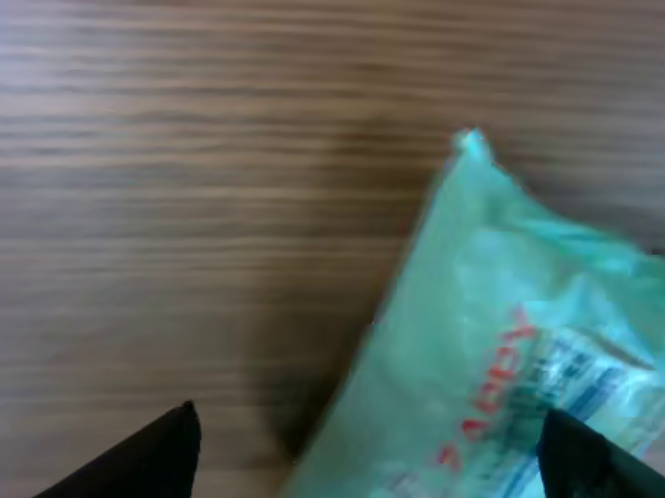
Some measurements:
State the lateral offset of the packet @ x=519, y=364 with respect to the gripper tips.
right: 28 mm

